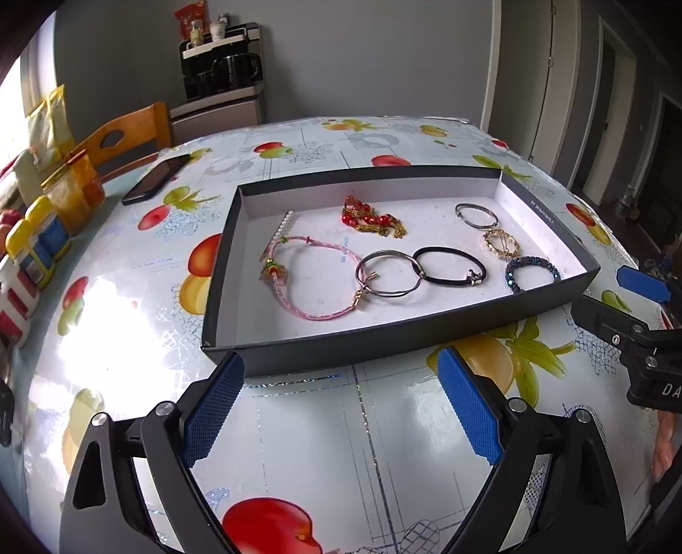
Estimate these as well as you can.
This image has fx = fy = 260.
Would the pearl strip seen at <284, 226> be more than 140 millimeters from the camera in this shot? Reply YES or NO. YES
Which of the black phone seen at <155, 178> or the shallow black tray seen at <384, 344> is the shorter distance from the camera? the shallow black tray
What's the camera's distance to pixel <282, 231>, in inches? 9.0 inches
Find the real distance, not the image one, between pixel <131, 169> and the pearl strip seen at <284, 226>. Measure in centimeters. 57.2 centimeters
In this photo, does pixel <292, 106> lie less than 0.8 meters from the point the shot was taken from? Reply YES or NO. NO
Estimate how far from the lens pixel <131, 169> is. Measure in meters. 0.463 meters
